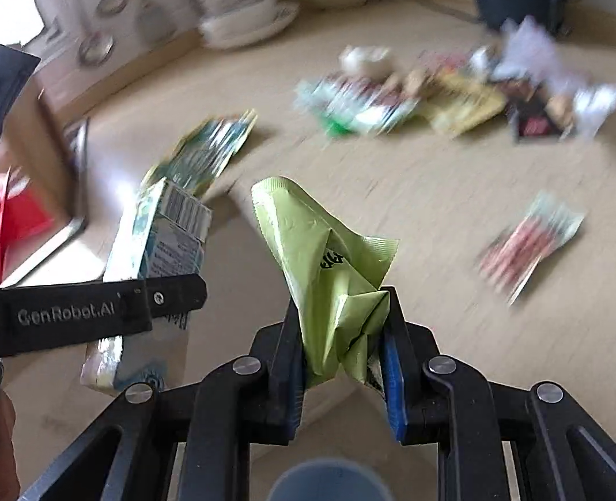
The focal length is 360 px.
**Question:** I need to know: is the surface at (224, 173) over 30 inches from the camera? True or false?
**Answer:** false

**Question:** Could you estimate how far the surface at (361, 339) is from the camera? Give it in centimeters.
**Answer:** 9.6 centimeters

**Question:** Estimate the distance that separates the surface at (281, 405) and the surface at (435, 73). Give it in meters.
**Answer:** 0.381 meters

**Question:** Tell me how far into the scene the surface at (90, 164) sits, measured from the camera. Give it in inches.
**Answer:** 17.0 inches

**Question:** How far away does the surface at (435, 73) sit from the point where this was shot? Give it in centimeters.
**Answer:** 33.9 centimeters

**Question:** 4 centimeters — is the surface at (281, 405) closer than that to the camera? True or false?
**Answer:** false

